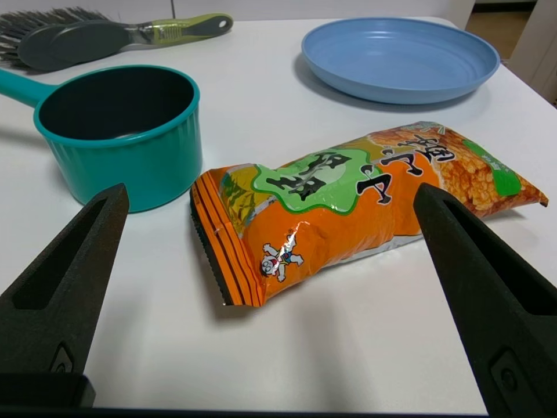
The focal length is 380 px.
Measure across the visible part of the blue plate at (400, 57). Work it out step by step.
Real size ≈ 19.1 cm
Edges: (304, 61), (501, 61)
Apparent size = 501 - 304 = 197 px
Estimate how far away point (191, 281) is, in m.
0.225
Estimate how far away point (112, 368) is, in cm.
18.8
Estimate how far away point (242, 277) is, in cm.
18.0
